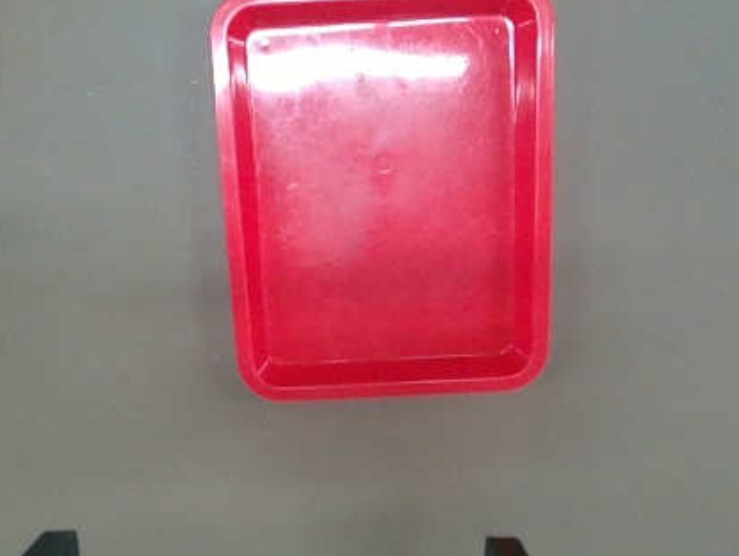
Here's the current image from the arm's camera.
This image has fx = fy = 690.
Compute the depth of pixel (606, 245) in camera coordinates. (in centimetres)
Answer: 60.4
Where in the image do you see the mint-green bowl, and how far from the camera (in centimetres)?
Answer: no mint-green bowl in view
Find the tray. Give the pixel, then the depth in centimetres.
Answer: (385, 367), 60.6 cm
